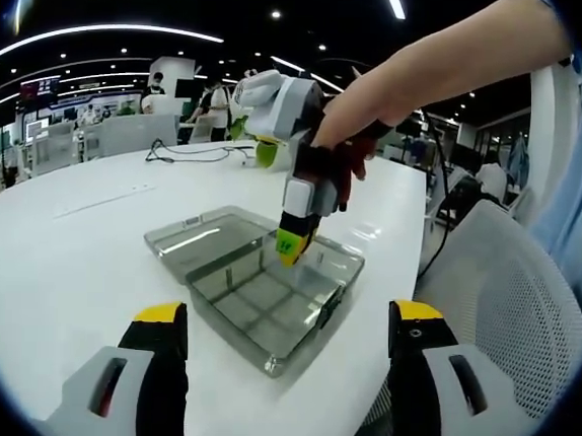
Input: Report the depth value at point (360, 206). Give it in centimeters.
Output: ~52.6 cm
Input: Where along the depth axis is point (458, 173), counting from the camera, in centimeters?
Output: ~102.4 cm
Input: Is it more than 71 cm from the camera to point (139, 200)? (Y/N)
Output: N
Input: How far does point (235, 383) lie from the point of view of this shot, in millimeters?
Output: ~129 mm
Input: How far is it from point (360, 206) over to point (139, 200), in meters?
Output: ~0.527 m
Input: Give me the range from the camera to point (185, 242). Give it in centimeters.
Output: ~24.8 cm
